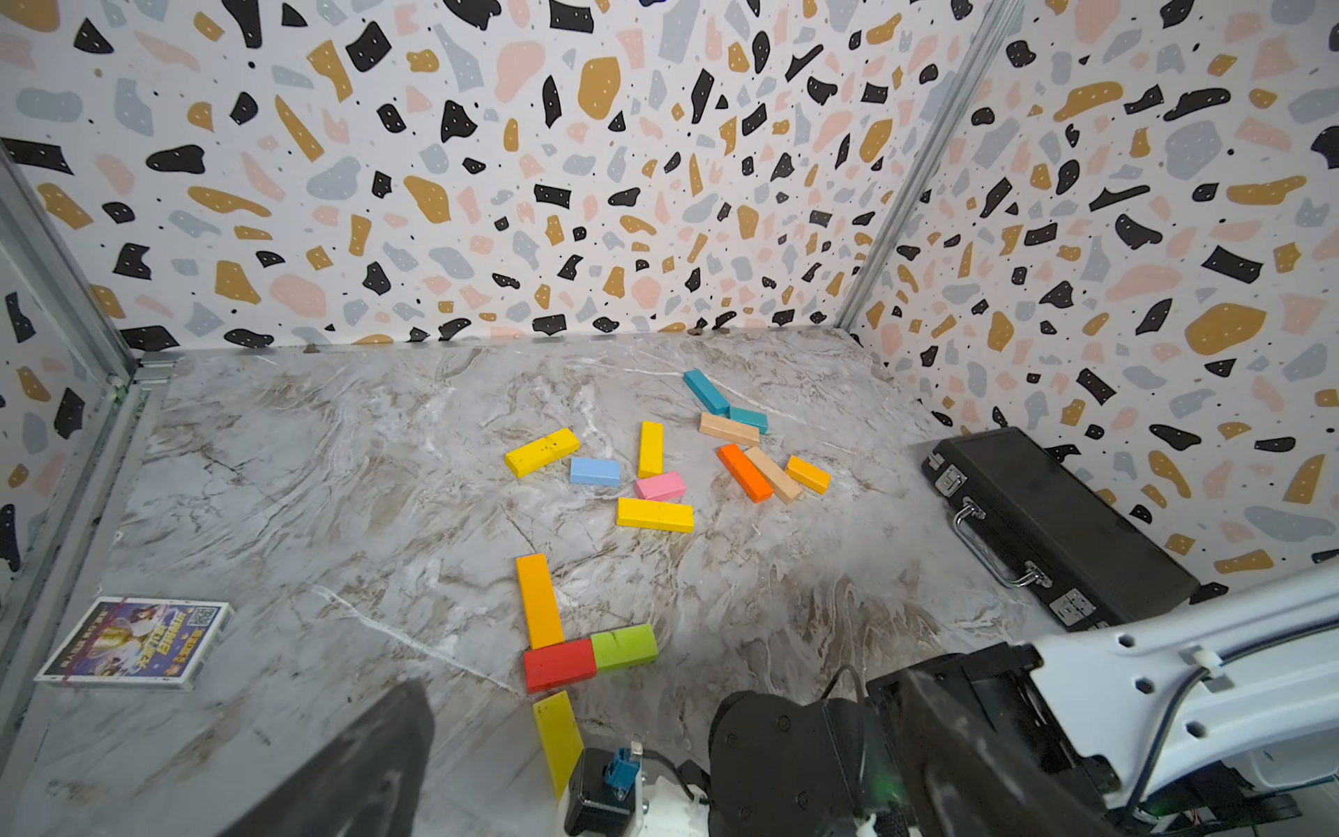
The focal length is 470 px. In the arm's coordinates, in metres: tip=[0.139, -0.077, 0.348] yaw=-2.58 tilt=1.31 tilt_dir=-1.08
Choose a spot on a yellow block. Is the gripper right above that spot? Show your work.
Yellow block: at (557, 739)
Going straight down, the gripper lands: below the picture
Gap right in the picture ≈ -0.006 m
Gap up in the picture ≈ 0.088 m
Picture right, in the arm's axes = (cos(yaw), sin(yaw)) = (cos(-2.58), sin(-2.58)) = (-0.846, -0.533)
Picture up, in the arm's axes = (-sin(yaw), cos(yaw)) = (0.533, -0.846)
Move = gap right × picture right + gap up × picture up = -0.006 × (-0.846, -0.533) + 0.088 × (0.533, -0.846) = (0.052, -0.071) m
New position = tip + move = (0.139, -0.077) + (0.052, -0.071) = (0.191, -0.148) m
Distance to move = √(0.052² + (-0.071)²) = 0.088 m
Lined up (within 0.02 m)? 0.088 ≥ 0.02, so no
